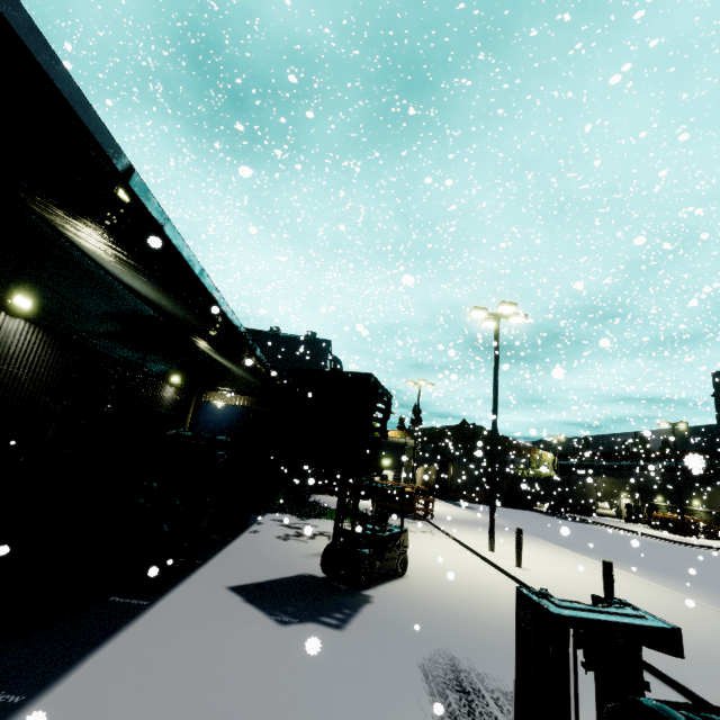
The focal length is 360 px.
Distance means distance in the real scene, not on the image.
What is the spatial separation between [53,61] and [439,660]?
8.30m

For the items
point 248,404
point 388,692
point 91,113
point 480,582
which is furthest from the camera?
point 248,404

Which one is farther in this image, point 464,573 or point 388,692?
point 464,573

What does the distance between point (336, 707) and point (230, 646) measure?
6.06 feet

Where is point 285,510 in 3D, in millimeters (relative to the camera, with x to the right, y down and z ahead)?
(-3552, 7131, 17094)

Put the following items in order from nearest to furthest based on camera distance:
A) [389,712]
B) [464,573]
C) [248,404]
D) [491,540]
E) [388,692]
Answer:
[389,712], [388,692], [464,573], [491,540], [248,404]

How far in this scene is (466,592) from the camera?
29.3 ft

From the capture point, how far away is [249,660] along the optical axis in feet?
15.8

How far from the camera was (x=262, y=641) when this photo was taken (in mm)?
5336

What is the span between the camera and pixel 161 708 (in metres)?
3.77

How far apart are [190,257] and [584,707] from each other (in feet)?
27.9

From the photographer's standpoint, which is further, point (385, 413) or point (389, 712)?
point (385, 413)

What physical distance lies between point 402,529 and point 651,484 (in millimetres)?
48638

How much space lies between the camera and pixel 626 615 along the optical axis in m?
1.75

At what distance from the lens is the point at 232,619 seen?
5918 mm

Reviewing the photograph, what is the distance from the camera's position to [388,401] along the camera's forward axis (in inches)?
335

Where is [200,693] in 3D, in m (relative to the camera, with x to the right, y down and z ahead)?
(-1.80, 3.76, 4.06)

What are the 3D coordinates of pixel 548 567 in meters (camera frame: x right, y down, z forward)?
(6.40, 7.05, 12.23)

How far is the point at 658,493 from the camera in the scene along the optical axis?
4200 cm

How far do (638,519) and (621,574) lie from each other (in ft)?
125

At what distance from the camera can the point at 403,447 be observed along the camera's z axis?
30188 mm

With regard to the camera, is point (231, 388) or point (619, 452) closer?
point (231, 388)

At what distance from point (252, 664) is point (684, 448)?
51274mm
